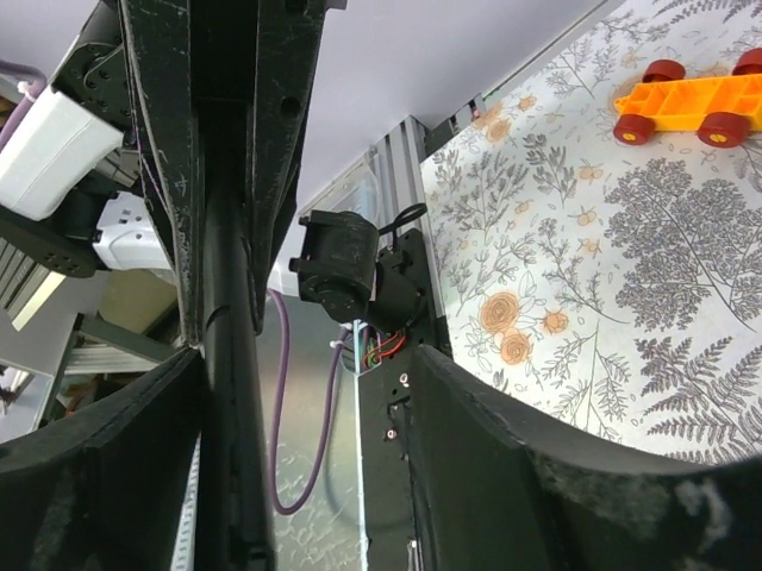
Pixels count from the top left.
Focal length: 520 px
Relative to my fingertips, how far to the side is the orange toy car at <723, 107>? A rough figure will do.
Right 29 cm.
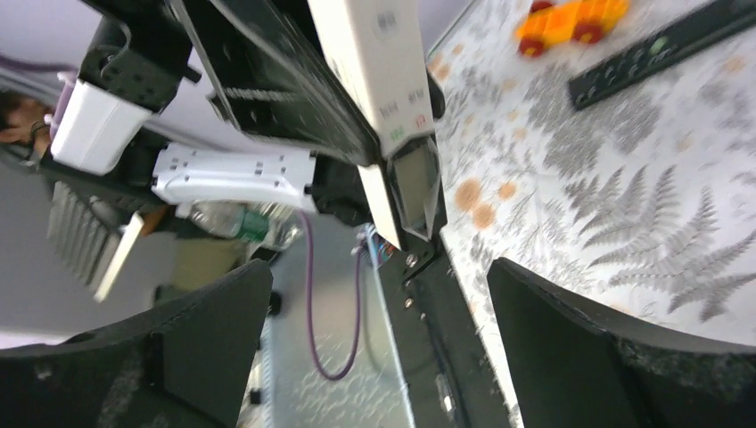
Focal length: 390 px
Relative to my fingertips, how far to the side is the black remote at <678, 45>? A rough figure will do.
Right 24 cm.
